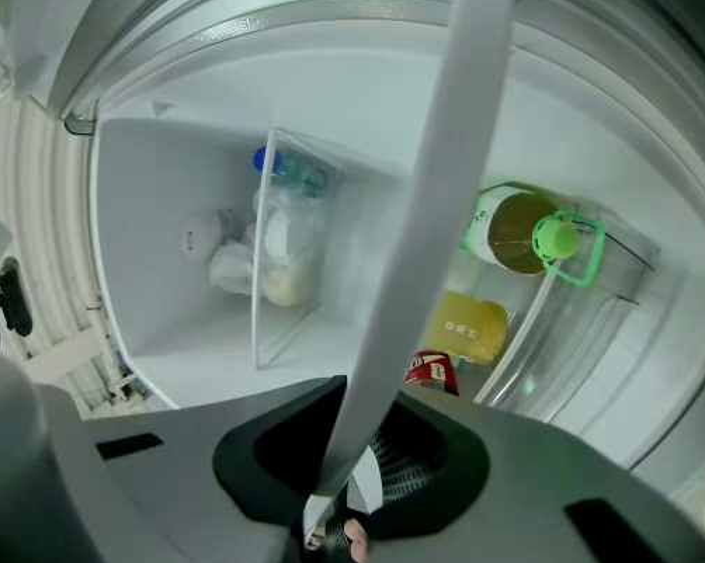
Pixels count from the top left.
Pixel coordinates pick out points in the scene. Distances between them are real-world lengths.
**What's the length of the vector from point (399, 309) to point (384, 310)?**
Somewhere around 0.004 m.

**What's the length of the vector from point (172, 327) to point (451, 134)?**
Somewhere around 0.553 m.

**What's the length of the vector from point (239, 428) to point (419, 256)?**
Somewhere around 0.075 m.

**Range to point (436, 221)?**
0.047 m or so.

